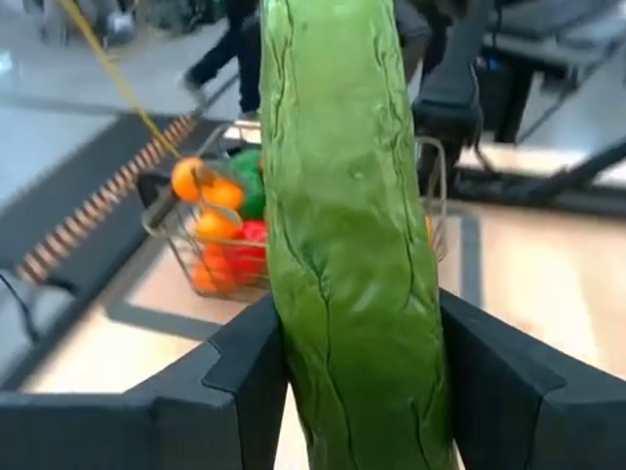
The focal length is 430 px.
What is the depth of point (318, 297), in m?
0.080
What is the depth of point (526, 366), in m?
0.065
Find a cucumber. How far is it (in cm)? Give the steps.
Location: (351, 258)
Opposite edges: (268, 241), (425, 225)
Size in the image = sqrt((425 - 268)^2 + (241 - 225)^2) = 158 px
Actual size: about 3.0 cm
Distance = focal length * actual size / size in the image = 430 * 3.0 / 158 = 8.2 cm
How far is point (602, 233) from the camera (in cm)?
55.3
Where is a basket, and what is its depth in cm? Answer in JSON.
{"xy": [222, 264], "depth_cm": 43.2}
